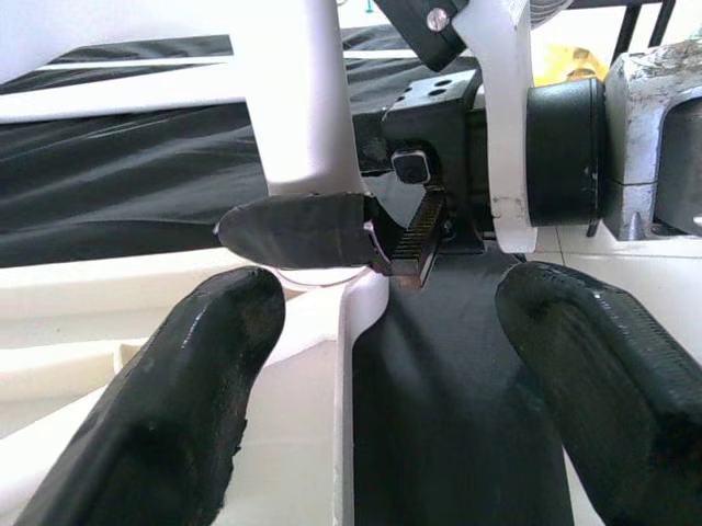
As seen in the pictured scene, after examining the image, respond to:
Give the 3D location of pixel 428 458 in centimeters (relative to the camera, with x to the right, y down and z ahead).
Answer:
(3.0, 8.1, 18.6)

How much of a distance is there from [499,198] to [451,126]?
2.6cm

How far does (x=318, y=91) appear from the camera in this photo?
0.482 feet

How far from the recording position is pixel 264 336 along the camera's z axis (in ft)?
0.291

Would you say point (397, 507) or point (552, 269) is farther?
point (397, 507)

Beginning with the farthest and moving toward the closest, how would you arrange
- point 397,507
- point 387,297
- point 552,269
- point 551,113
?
1. point 387,297
2. point 397,507
3. point 551,113
4. point 552,269

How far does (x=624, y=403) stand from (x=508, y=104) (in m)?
0.086

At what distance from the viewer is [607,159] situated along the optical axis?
0.121m

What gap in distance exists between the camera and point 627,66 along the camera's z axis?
108 millimetres

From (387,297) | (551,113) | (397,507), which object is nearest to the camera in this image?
(551,113)

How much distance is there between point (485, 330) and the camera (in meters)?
0.231

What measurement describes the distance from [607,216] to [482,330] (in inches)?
4.50

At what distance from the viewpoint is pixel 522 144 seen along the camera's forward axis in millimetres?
125

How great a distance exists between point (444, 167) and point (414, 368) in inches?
4.41

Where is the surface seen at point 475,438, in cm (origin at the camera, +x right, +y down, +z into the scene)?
(5.1, 7.4, 19.0)

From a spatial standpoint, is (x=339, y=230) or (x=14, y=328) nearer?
(x=339, y=230)

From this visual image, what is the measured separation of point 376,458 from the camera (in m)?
0.188

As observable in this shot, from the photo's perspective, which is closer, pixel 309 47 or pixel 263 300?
pixel 263 300

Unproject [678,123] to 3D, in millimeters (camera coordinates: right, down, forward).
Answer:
(74, -32, 102)

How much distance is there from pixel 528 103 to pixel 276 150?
0.082 metres

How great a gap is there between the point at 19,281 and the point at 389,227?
0.233 m

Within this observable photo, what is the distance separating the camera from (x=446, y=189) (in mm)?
148

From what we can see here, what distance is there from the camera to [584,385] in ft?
0.228
